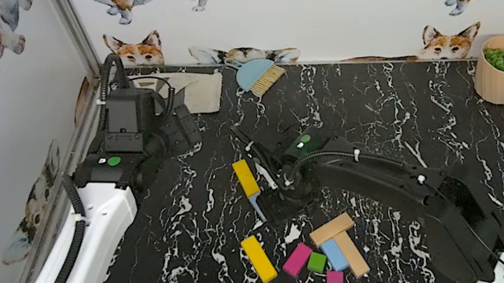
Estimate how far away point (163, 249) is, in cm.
92.0
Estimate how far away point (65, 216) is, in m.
0.989
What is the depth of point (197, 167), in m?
1.043
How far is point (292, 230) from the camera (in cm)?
94.4
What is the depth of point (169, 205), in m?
0.983
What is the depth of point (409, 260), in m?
0.902
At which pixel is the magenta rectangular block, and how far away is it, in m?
(294, 265), 0.886 m
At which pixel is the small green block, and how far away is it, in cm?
(317, 261), 89.4 cm
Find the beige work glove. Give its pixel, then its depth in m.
(201, 90), 1.191 m
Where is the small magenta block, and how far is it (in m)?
(335, 280), 0.875 m
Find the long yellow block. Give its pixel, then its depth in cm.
(262, 263), 89.4 cm
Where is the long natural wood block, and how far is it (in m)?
(332, 229), 0.940 m
